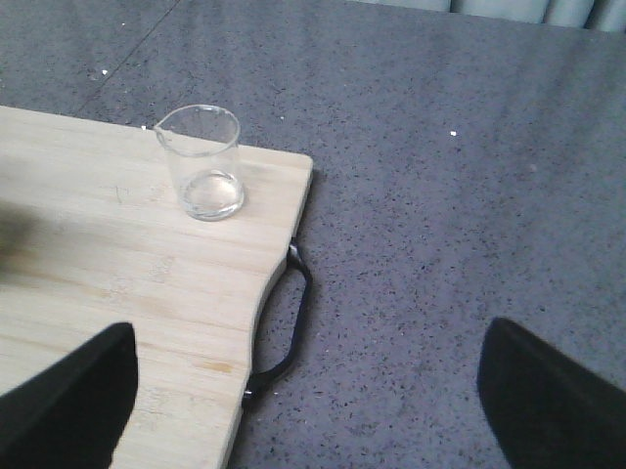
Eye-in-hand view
Would the jaws have to travel up or down in the wrist-cam image to be aimed directly at the black handle?
Answer: down
which way to nudge the arm for the black handle, left or right
Answer: left
Project the fingertip-to-black handle vector onto the approach axis: how long is it, in cm? Roughly is fine. Leave out the unit.
Answer: 11
